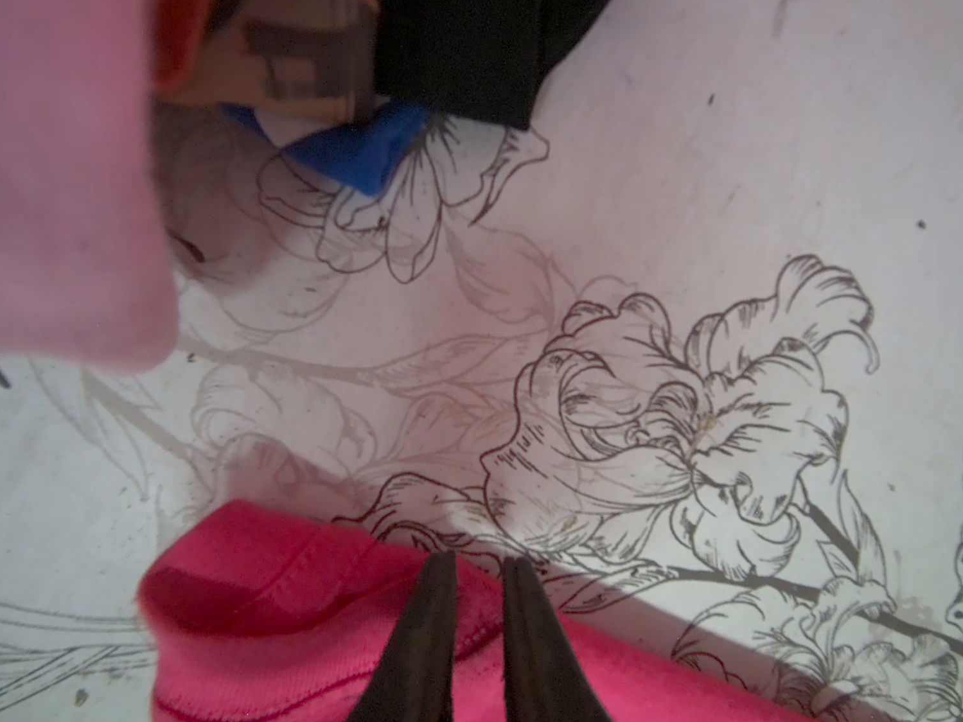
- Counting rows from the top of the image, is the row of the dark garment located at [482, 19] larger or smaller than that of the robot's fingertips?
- Smaller
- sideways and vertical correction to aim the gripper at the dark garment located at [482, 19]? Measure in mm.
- Left by 0 mm; up by 99 mm
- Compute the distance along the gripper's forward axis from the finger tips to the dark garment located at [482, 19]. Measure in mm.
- 19 mm
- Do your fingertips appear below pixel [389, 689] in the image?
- No
